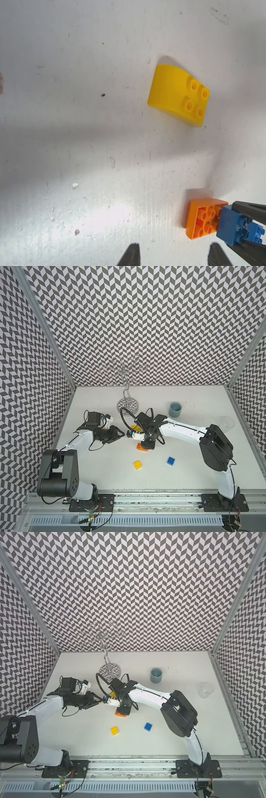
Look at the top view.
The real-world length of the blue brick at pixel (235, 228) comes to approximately 5.1 centimetres.
